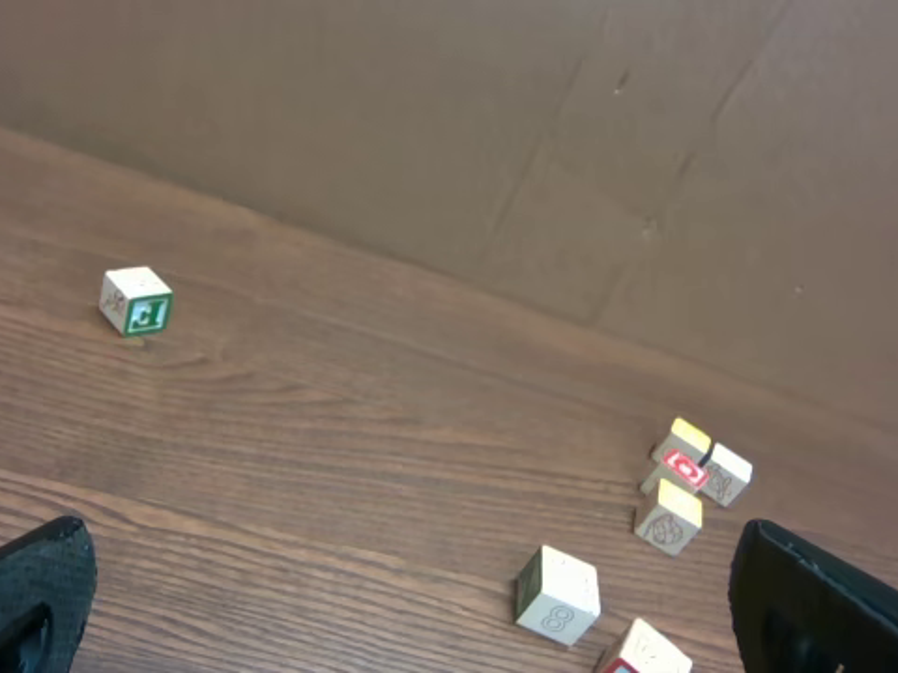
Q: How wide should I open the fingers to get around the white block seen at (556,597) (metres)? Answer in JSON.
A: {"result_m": 0.044}
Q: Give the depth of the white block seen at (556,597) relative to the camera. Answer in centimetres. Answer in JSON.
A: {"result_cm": 28.6}
